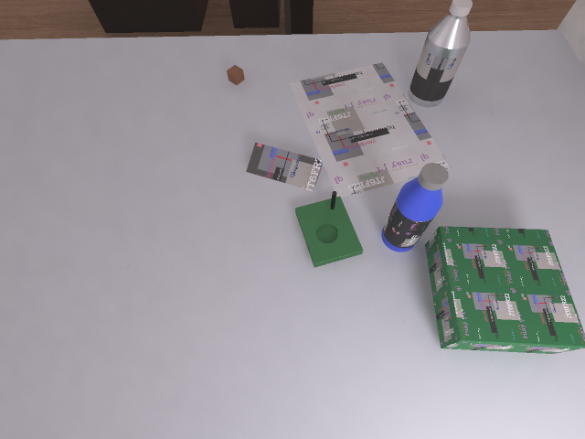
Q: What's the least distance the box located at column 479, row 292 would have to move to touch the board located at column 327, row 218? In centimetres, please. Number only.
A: 10
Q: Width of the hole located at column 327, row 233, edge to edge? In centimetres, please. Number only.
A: 3
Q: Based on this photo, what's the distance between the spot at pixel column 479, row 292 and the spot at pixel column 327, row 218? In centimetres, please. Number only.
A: 23
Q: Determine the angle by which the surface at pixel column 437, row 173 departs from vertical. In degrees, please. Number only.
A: 90
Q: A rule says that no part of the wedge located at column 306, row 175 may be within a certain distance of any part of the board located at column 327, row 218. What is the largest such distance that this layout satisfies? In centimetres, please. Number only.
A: 3
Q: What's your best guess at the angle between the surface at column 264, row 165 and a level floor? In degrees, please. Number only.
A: 26
